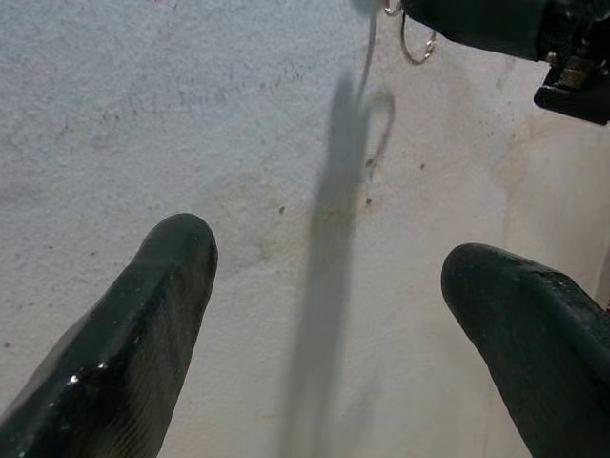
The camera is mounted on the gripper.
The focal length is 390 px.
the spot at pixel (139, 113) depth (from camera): 16 cm.
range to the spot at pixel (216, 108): 18 cm.
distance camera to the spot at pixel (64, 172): 15 cm.
